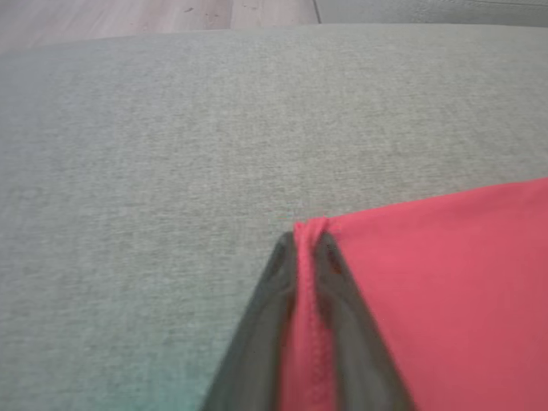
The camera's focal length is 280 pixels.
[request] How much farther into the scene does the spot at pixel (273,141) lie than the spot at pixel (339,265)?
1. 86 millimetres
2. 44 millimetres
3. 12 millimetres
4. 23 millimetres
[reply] 2.
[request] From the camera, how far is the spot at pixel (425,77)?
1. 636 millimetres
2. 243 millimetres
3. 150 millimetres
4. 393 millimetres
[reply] 3.
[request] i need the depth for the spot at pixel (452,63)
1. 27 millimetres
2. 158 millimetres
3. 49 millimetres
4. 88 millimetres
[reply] 2.
